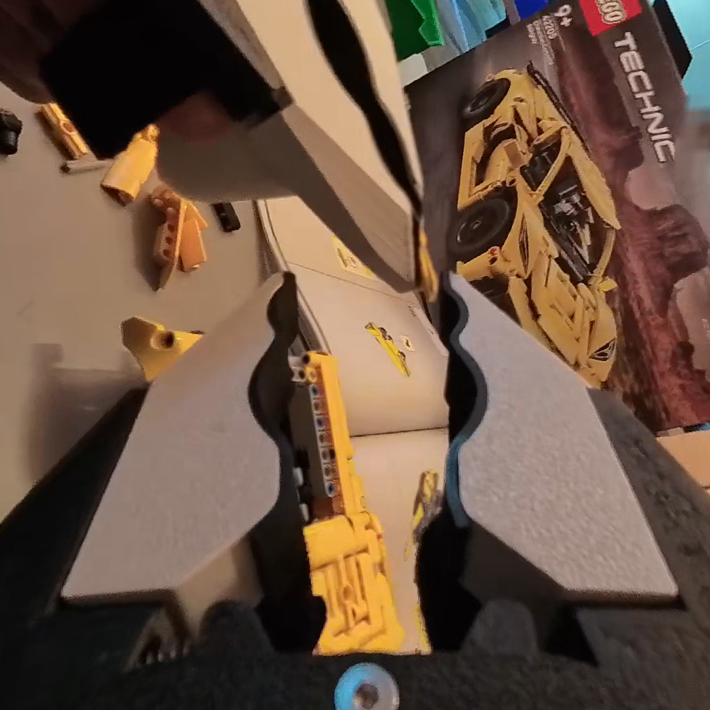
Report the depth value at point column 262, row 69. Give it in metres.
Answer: ~0.101 metres
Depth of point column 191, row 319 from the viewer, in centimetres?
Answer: ~27.4 centimetres
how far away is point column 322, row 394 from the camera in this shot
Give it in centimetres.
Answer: ~27.1 centimetres
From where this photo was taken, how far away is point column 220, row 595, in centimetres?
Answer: ~6.8 centimetres
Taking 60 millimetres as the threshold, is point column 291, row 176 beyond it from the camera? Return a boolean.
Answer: true
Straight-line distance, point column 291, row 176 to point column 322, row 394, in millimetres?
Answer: ~160 millimetres
